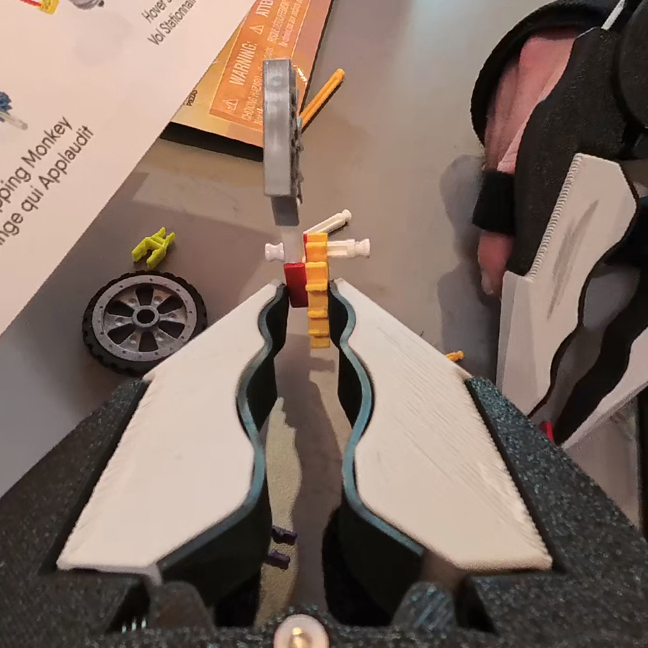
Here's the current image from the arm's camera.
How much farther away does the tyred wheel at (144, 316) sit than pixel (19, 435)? 2.7 cm
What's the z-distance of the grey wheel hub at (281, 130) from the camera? 10.9 cm
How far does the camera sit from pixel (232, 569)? 7.0 cm
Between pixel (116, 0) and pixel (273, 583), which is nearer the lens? pixel (116, 0)
